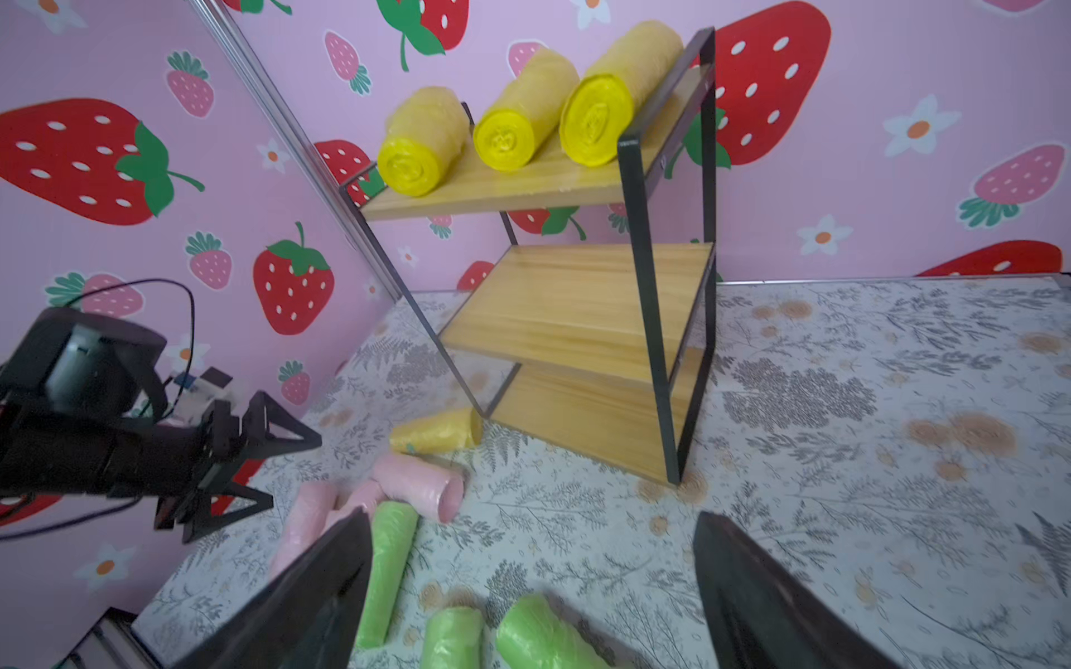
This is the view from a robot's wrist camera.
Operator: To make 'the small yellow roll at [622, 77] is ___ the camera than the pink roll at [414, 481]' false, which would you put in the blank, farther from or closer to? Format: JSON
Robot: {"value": "farther from"}
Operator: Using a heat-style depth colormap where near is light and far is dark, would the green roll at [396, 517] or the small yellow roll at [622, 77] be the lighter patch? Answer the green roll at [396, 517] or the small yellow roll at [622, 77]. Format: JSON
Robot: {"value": "the small yellow roll"}
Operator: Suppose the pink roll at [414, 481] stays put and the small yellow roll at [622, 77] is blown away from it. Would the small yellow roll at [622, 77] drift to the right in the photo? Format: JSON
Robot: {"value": "yes"}
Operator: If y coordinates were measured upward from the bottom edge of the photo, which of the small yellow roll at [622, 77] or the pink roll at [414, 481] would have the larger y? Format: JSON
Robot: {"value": "the small yellow roll"}
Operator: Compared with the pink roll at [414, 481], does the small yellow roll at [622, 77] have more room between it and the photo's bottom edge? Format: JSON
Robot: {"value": "yes"}
